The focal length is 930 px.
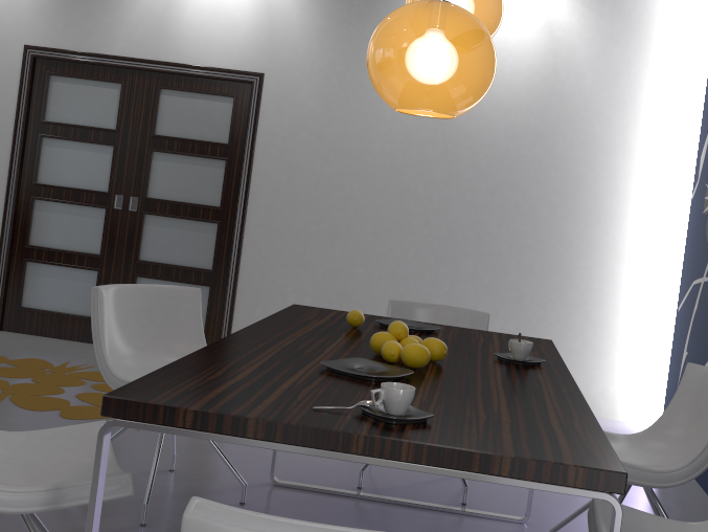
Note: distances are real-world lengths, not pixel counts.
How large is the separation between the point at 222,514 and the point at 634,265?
5302 mm

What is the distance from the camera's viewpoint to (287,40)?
646cm

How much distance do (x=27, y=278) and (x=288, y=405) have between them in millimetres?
5191

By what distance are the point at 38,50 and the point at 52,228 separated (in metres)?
1.28

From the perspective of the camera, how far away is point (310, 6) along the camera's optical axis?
6427 millimetres

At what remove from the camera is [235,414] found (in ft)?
6.63

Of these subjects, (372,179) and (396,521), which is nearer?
(396,521)

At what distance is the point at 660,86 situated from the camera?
6.13 meters

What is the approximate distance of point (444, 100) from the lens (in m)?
2.41

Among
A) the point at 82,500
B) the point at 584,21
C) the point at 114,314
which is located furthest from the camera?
the point at 584,21

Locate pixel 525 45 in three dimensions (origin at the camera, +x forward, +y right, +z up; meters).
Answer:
(6.24, 1.18, 1.51)

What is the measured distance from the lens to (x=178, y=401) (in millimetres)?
2072

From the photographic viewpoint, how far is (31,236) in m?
6.83

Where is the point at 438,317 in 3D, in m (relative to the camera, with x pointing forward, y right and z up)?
(4.59, 0.42, -0.25)

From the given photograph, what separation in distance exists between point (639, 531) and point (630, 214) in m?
4.00

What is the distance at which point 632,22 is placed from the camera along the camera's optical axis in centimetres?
613

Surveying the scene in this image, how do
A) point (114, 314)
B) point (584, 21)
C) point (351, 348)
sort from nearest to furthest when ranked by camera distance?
point (351, 348) < point (114, 314) < point (584, 21)

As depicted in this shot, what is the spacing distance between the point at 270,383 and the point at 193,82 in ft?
15.1

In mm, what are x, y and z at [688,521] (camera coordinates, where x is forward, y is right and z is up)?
(4253, 1539, -1170)

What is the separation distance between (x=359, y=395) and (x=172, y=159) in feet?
15.2

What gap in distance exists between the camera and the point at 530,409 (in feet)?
7.97

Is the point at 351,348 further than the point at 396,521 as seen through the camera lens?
No

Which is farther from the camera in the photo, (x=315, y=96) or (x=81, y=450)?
(x=315, y=96)
